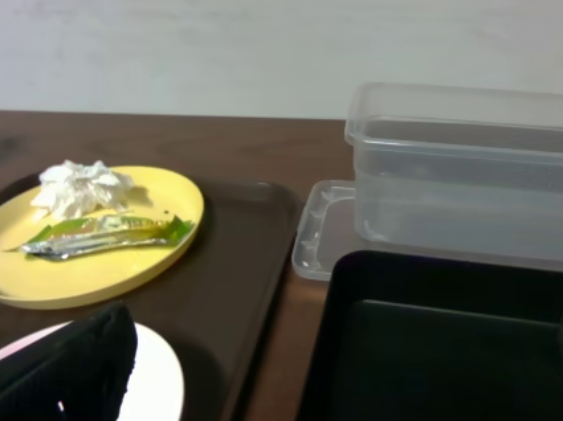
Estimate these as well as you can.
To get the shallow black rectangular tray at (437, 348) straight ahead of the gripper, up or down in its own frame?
Go down.
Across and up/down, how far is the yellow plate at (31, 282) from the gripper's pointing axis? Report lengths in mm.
Move the gripper 234 mm to the left and 133 mm down.
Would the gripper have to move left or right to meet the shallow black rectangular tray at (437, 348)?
I'd say right.
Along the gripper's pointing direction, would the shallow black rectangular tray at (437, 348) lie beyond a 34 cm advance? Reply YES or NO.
NO
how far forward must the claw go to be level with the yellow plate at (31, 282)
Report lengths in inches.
About 7.4 in, forward only.
